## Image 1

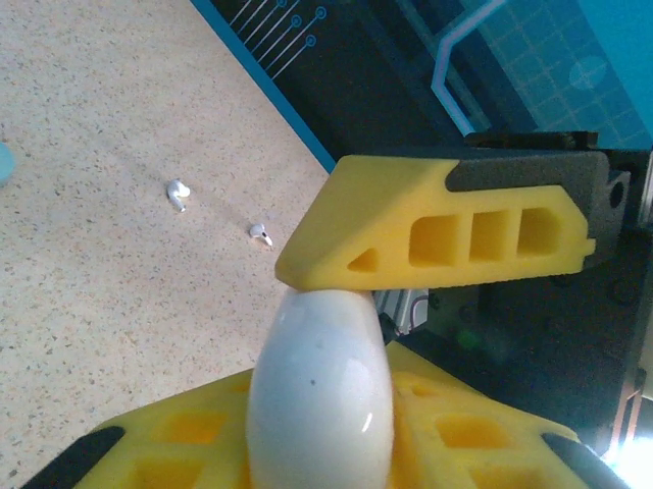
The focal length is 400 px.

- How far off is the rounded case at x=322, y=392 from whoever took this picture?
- 5.3 cm.
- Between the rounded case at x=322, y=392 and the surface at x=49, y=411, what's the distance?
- 27.9 cm.
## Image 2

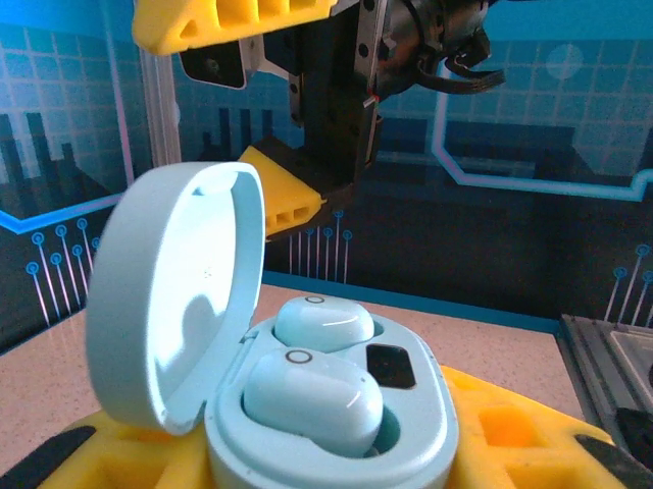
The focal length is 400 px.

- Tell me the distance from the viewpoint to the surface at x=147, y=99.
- 71.4 cm.
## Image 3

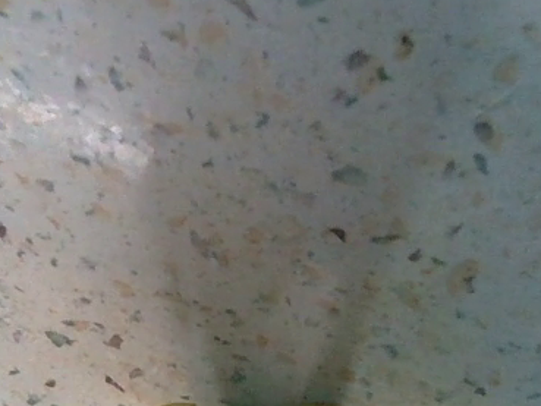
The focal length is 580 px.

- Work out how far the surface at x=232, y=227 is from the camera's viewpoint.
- 7.3 cm.
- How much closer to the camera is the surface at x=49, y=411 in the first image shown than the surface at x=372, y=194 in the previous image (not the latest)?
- 42.2 cm.
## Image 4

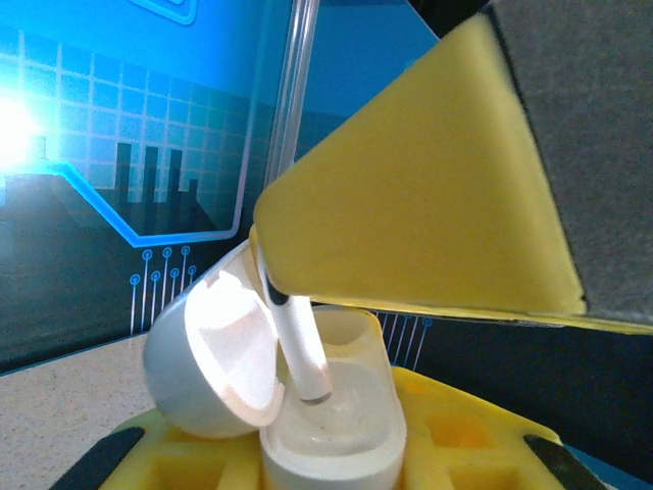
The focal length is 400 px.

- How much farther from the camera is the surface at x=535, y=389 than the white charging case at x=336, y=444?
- 53.8 cm.
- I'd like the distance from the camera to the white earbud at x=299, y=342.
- 6.4 cm.
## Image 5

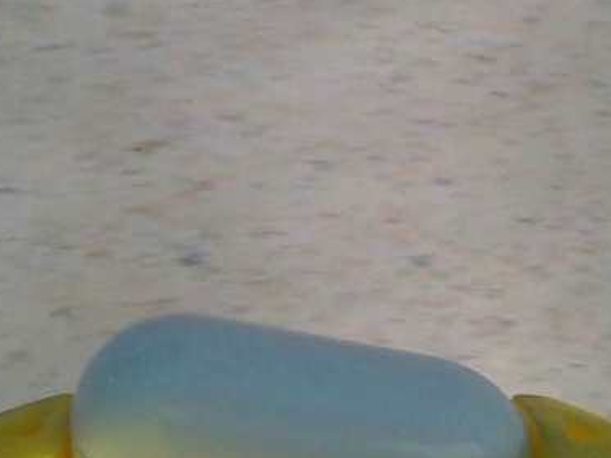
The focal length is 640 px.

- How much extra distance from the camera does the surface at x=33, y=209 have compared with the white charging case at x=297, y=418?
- 10.0 cm.
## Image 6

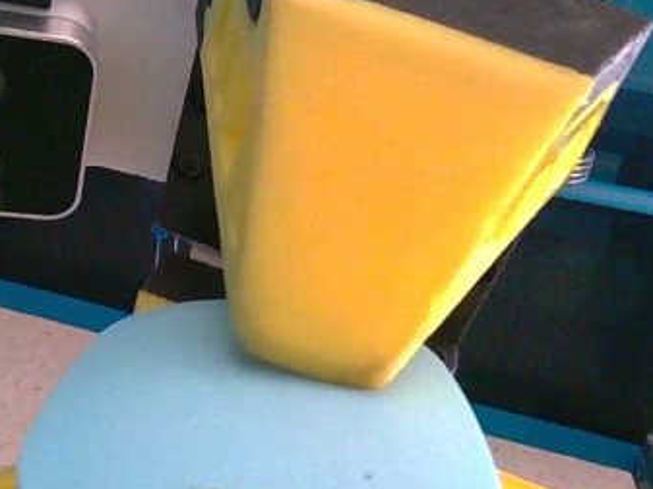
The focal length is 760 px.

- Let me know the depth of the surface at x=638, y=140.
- 62.8 cm.
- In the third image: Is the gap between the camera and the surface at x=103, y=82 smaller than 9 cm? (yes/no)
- Yes.
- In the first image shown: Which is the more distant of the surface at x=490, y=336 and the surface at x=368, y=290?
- The surface at x=490, y=336.
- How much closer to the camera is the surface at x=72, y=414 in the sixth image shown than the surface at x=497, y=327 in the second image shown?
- 54.2 cm.
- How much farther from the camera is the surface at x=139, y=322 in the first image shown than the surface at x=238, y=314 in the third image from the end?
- 25.3 cm.
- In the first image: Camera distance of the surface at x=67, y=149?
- 34.1 cm.
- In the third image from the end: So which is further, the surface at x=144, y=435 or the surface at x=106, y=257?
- The surface at x=106, y=257.
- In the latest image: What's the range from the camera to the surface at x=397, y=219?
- 7.0 cm.
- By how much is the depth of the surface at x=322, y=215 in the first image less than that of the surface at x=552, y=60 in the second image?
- 44.9 cm.
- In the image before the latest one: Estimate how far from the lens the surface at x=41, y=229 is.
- 17.4 cm.
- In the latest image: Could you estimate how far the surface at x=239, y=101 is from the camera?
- 7.8 cm.
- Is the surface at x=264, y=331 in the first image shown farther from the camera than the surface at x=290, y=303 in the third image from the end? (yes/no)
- Yes.
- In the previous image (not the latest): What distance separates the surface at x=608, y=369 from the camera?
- 22.8 cm.
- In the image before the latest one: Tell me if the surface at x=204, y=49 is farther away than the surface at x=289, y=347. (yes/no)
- Yes.
